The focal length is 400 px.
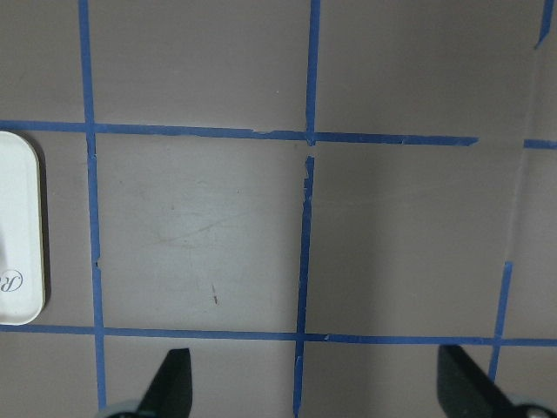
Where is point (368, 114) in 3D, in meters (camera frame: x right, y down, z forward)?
(0.095, -0.104, 0.439)

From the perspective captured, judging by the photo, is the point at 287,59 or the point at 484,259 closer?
the point at 287,59

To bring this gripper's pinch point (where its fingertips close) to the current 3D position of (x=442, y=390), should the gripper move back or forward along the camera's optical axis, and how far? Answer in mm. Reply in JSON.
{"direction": "back", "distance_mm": 20}

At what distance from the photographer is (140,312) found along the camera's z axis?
48.0 cm

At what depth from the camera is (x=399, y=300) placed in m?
0.48

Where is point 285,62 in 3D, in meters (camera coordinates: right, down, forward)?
(0.004, -0.157, 0.427)

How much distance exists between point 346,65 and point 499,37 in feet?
0.54

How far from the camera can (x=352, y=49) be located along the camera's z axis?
0.42m

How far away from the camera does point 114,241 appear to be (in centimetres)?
46.3

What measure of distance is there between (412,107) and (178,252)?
0.31 metres

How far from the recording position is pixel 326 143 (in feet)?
1.46

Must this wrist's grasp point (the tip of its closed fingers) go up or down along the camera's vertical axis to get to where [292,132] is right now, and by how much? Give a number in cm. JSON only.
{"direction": "up", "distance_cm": 14.2}

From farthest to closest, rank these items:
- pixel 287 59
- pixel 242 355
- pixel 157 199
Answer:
1. pixel 242 355
2. pixel 157 199
3. pixel 287 59

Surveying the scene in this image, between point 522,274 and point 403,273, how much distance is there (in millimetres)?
142

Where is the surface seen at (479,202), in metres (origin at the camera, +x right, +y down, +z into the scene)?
(0.226, -0.009, 0.459)

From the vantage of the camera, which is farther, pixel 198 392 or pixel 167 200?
pixel 198 392

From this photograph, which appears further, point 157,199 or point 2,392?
point 2,392

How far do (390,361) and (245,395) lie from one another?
7.25 inches

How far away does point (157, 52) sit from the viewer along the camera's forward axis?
423mm

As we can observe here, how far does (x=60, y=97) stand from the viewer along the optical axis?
1.413 feet

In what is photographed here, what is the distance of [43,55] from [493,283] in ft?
1.85

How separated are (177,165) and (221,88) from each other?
97 millimetres

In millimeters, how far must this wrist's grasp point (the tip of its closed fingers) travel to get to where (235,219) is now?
310

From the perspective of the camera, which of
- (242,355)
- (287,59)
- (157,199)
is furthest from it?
(242,355)

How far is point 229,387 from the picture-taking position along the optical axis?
1.644 ft

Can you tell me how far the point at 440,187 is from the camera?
45.5 centimetres

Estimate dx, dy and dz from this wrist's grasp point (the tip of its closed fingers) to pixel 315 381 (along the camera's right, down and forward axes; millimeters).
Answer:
(30, 155, 341)
